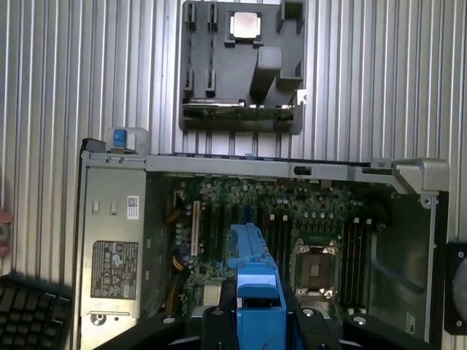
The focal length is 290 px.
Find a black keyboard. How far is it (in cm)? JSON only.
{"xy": [34, 309], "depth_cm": 45.2}
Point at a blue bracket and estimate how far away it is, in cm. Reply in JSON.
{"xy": [260, 324], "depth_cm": 11.3}
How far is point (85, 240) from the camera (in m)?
0.32
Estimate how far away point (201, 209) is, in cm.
46.2
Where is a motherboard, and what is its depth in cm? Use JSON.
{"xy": [315, 224], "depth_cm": 46.9}
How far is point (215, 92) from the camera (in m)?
0.47
